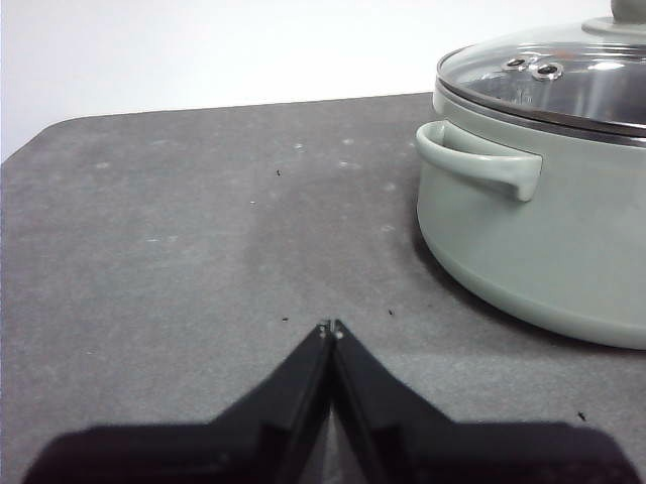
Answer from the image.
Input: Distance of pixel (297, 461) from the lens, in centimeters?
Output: That's 8.0 cm.
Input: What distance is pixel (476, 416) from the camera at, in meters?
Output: Roughly 0.241 m from the viewpoint.
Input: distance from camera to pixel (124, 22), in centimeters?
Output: It's roughly 63.9 cm from the lens.
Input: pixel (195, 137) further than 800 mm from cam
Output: No.
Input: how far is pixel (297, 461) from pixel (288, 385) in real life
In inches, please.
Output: They're about 0.6 in apart.
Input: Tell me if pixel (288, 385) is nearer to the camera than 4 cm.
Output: No.
